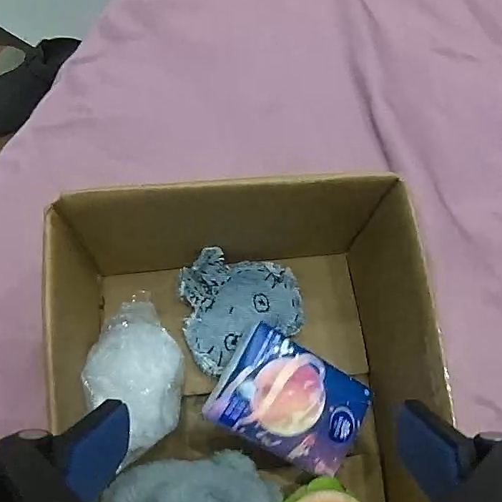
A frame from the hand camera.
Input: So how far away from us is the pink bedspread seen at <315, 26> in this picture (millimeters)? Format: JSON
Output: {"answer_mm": 360}
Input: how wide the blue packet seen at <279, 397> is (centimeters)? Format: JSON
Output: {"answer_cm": 5.0}
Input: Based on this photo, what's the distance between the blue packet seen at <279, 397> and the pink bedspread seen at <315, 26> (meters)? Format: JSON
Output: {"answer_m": 0.269}
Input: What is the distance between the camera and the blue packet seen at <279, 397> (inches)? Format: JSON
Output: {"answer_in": 9.6}
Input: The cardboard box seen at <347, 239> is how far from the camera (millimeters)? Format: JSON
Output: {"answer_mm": 283}
